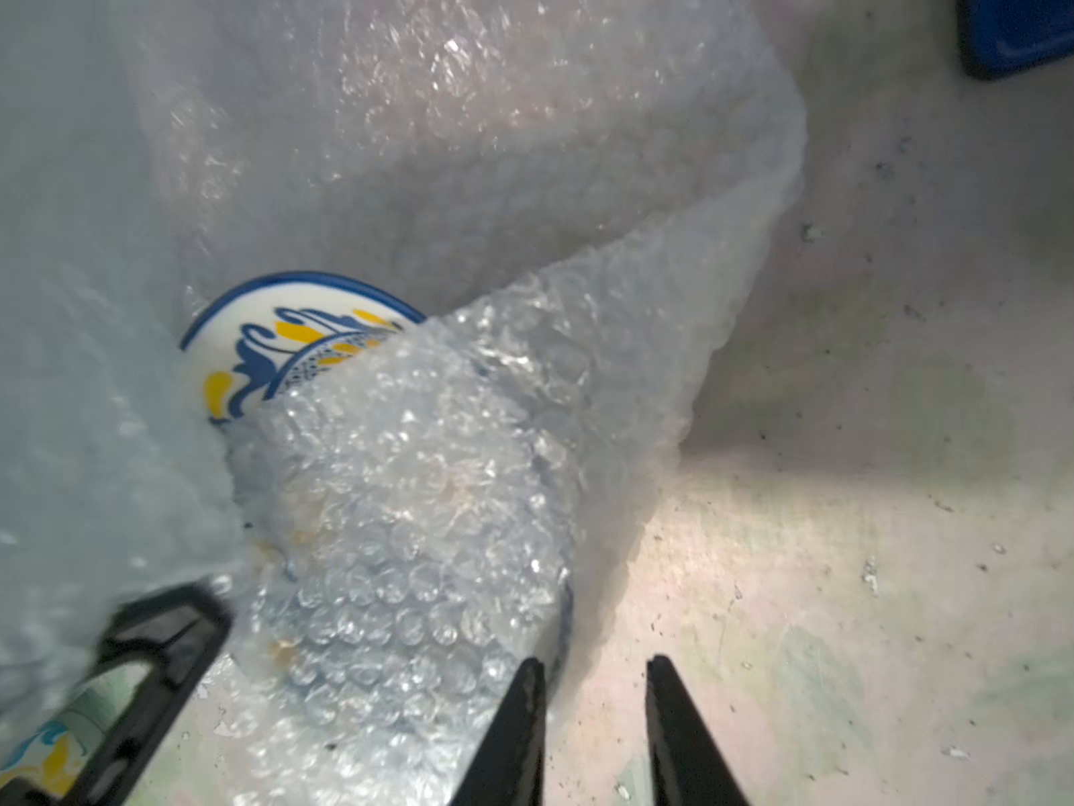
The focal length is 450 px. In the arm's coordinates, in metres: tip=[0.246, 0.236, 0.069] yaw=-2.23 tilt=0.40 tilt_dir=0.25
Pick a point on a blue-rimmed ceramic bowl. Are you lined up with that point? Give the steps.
Blue-rimmed ceramic bowl: pixel (290, 323)
Going straight down, the gripper lands at: (639, 539)
Gap right in the picture ≈ -0.084 m
Gap up in the picture ≈ 0.065 m
Picture right, in the arm's axes = (cos(yaw), sin(yaw)) = (cos(-2.23), sin(-2.23)) = (-0.612, -0.790)
Picture up, in the arm's axes = (-sin(yaw), cos(yaw)) = (0.790, -0.612)
Move = gap right × picture right + gap up × picture up = -0.084 × (-0.612, -0.790) + 0.065 × (0.790, -0.612) = (0.103, 0.027) m
Target = tip + move = (0.246, 0.236) + (0.103, 0.027) = (0.349, 0.263) m
Distance to move = √(0.103² + 0.027²) = 0.106 m
Lined up (within 0.02 m)? 0.106 ≥ 0.02, so no
